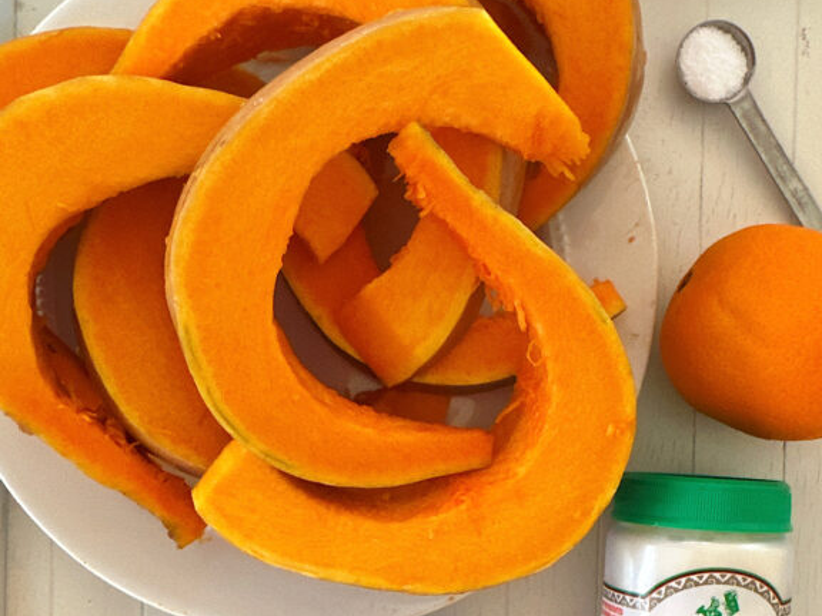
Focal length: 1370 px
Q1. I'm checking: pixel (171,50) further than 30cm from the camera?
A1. Yes.

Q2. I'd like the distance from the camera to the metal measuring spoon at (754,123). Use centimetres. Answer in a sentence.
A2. The metal measuring spoon at (754,123) appears at a camera distance of 49.7cm.

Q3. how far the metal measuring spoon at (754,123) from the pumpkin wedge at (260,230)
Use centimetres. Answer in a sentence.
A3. The segment joining the metal measuring spoon at (754,123) and the pumpkin wedge at (260,230) has a length of 20.5cm.

